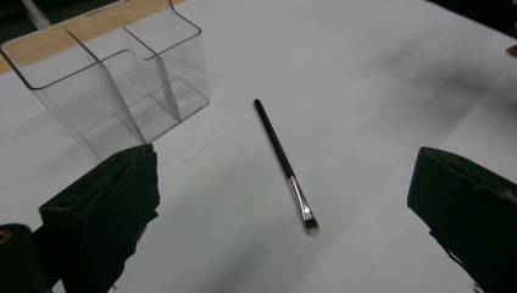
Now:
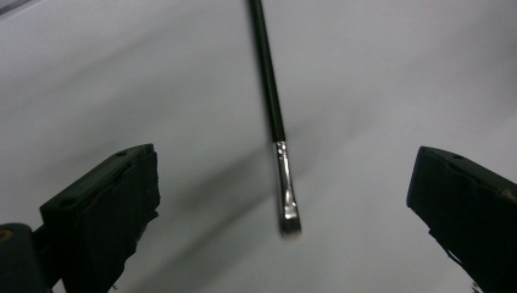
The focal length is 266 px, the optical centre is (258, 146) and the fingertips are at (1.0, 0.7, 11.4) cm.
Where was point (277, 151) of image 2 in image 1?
[292, 184]
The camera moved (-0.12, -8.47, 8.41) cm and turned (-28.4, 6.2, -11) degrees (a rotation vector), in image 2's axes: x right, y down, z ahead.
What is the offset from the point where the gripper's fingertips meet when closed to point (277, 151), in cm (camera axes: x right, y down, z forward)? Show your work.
Same point in image 1: (292, 184)
Lens distortion: small
Without the rotation = (292, 184) rotated by (28.4, -6.2, 11) degrees = (269, 52)
Parallax in y = 52 - 151 = -99 px
Pixels from centre = 52 - 146 = -94 px
Depth = (focal length * move down - pixels from centre * move ahead) / parallax = (266 * (-8.47) - (-94) * 8.41) / (-99) = (-2253.02 - (-790.54)) / (-99) = -1462.48 / (-99) = 14.8 cm
Right of the camera = (x - centre x) * depth / focal length = (277 - 258) * 14.8 / 266 = 1.1 cm
Down from the camera = (y - centre y) * depth / focal length = (151 - 146) * 14.8 / 266 = 0.3 cm
From the fingertips = (right, down, depth) - fingertips = (1.1, 0.3, 14.8) - (1.0, 0.7, 11.4) = (0.1, -0.4, 3.4) cm
Between the fingers? no
